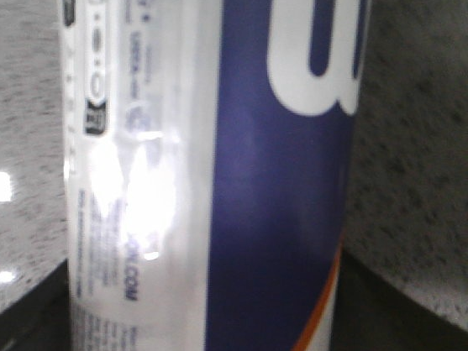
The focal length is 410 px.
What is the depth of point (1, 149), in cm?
20.4
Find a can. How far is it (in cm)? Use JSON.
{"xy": [207, 180], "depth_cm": 7.6}
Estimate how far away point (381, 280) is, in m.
0.089
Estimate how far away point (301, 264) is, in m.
0.086
